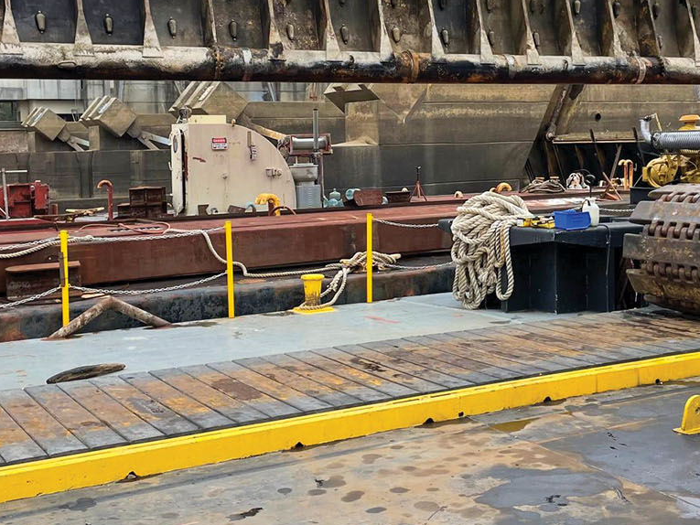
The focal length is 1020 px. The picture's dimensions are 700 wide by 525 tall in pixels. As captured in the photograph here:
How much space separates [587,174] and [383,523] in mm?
23203

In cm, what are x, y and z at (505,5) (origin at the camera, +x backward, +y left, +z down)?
(-1341, -209, -347)

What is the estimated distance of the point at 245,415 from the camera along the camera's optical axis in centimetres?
541

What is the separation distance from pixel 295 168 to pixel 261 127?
30.0 ft

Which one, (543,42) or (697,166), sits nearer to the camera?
(697,166)

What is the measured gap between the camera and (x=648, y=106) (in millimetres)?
28894

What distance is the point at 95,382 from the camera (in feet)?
20.5

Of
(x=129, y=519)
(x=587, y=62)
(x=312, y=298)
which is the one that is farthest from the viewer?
(x=587, y=62)

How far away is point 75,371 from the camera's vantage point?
23.0 ft

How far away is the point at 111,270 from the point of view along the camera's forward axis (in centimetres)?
995

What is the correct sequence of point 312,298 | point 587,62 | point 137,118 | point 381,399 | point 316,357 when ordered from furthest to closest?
point 137,118 → point 587,62 → point 312,298 → point 316,357 → point 381,399

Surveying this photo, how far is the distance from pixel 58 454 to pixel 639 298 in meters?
5.66

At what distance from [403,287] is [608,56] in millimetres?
5135

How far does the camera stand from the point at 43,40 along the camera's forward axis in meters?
11.0

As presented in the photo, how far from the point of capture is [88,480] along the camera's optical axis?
4792mm

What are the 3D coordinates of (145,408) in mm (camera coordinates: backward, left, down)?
(-5621, 1108, 786)

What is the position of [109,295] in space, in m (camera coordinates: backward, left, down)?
(-9.36, 2.18, 0.30)

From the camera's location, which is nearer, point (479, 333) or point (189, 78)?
point (479, 333)

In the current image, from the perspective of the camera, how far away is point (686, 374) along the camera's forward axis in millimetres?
6666

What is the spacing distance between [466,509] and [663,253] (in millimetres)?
3978

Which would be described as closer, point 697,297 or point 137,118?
point 697,297

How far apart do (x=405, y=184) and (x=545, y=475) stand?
2059cm

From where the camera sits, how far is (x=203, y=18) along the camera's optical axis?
38.4 feet
